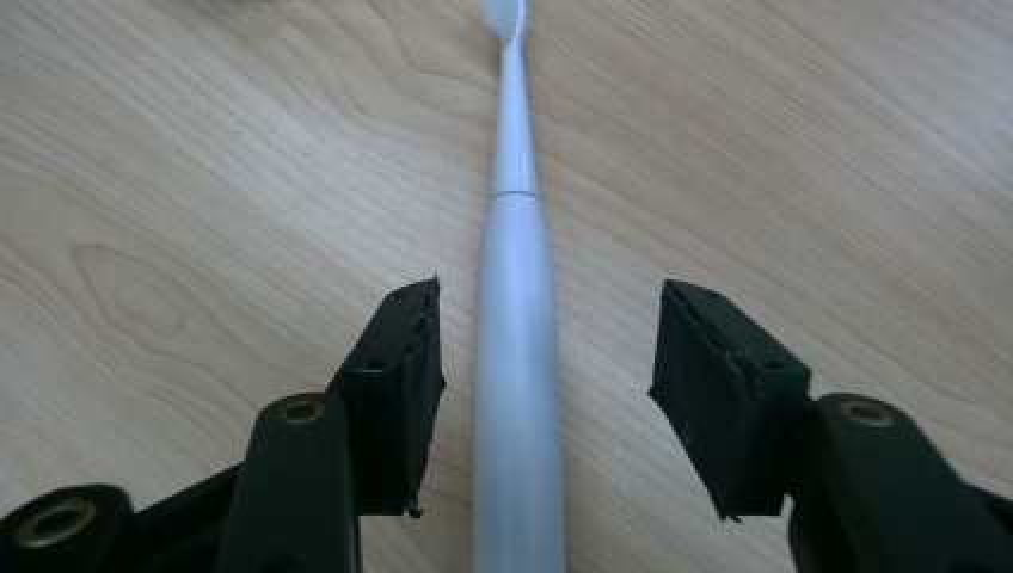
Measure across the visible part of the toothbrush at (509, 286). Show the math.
Real span ≈ 2.2 cm
Edge pixels: (479, 286), (553, 286)
Span in the image = 553 - 479 = 74 px
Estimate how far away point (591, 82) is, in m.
0.188
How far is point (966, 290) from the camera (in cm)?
17.6
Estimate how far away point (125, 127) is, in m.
0.178
